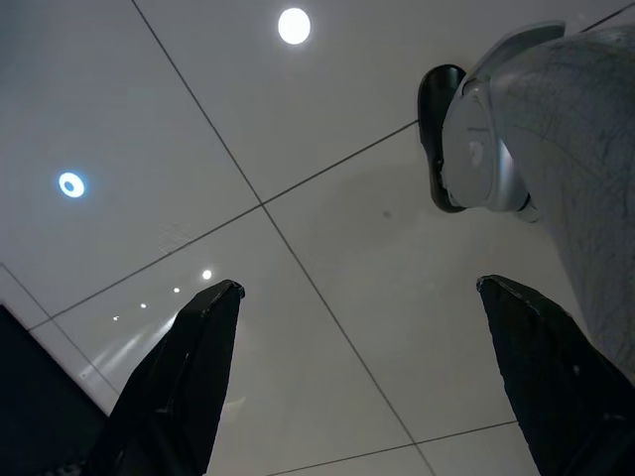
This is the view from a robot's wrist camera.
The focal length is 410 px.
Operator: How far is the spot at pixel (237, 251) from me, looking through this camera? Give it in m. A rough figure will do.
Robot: 0.66 m.
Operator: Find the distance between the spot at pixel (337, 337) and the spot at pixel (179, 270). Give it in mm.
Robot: 294 mm.
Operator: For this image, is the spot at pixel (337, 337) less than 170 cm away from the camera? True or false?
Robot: True.
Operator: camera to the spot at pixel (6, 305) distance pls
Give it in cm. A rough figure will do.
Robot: 76 cm.
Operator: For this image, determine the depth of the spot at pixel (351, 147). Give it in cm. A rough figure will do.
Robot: 58 cm.
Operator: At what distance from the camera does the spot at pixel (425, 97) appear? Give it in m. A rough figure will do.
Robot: 0.51 m.
